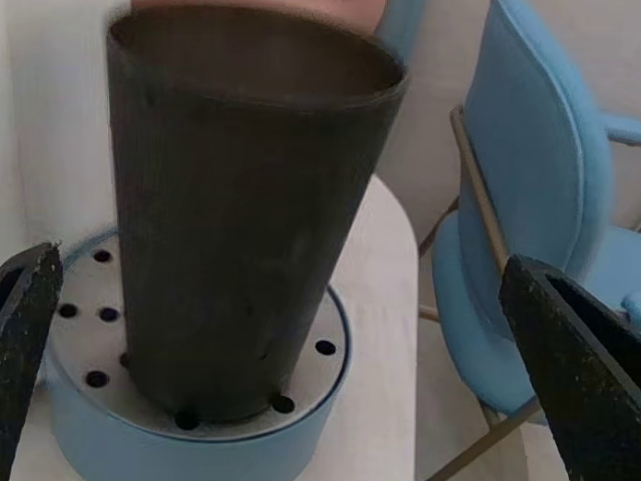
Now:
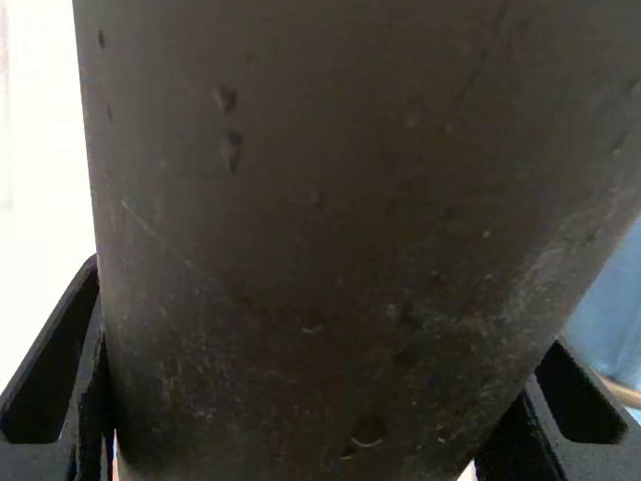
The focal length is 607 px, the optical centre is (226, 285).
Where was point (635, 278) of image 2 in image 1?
[570, 200]
